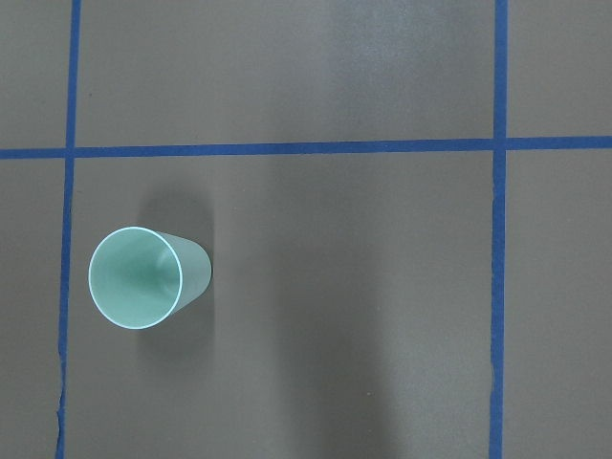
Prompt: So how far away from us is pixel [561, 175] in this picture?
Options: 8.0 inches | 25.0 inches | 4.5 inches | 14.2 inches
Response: 14.2 inches

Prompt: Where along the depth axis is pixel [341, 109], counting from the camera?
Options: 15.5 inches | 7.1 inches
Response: 15.5 inches

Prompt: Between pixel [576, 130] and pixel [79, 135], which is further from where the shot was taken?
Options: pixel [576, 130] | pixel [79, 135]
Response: pixel [79, 135]

